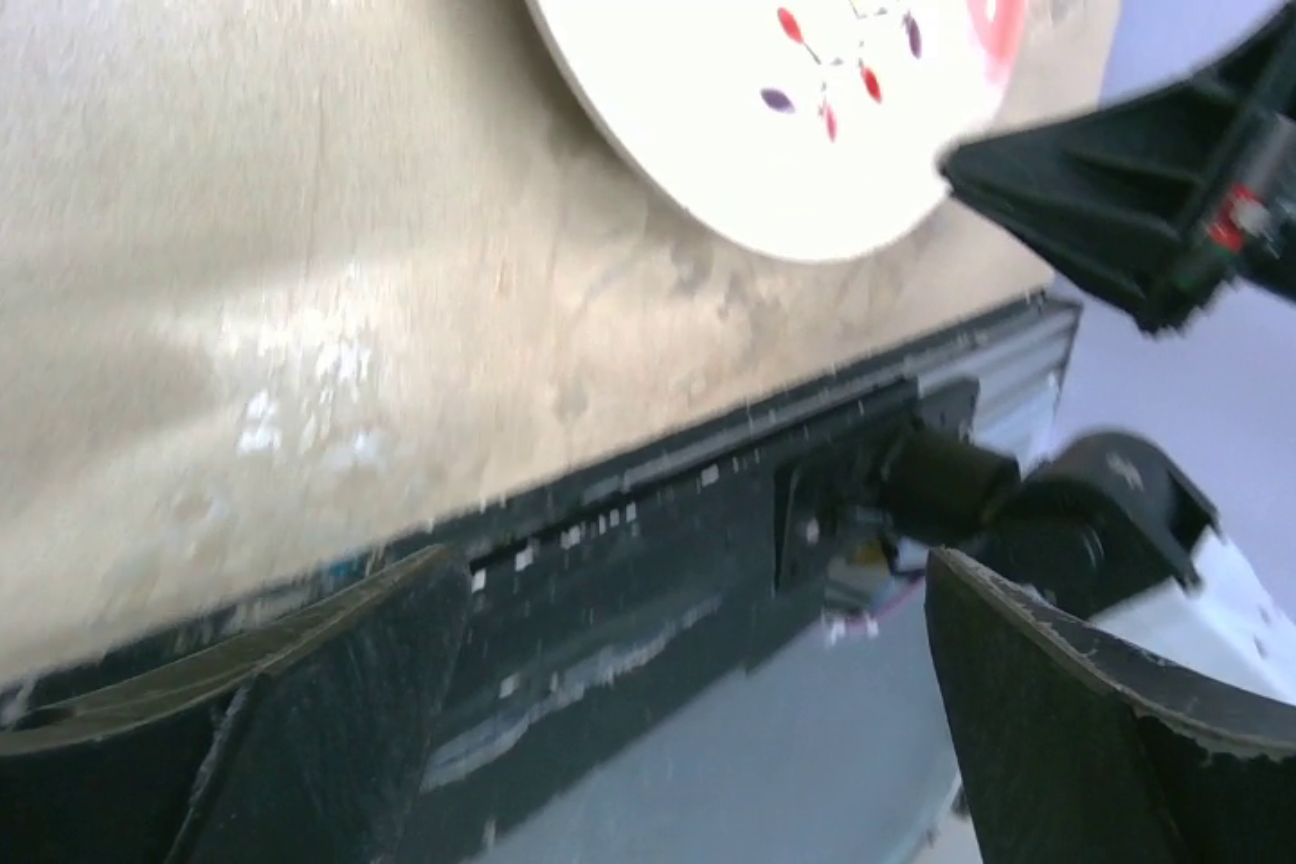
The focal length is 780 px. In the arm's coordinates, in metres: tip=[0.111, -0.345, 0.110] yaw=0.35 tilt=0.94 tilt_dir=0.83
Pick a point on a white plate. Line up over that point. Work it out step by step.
White plate: pixel (787, 108)
Where the gripper would land: (409, 417)
Offset right in the picture ≈ 0.117 m
Offset up in the picture ≈ 0.073 m
Picture right, in the arm's axes = (cos(yaw), sin(yaw)) = (cos(0.35), sin(0.35)) = (0.939, 0.343)
Picture up, in the arm's axes = (-sin(yaw), cos(yaw)) = (-0.343, 0.939)
Move = offset right × picture right + offset up × picture up = 0.117 × (0.939, 0.343) + 0.073 × (-0.343, 0.939) = (0.085, 0.109) m
New position = tip + move = (0.111, -0.345) + (0.085, 0.109) = (0.196, -0.236) m
Distance to move = √(0.085² + 0.109²) = 0.138 m
Lined up before the move (within 0.02 m)? 0.138 ≥ 0.02, so no
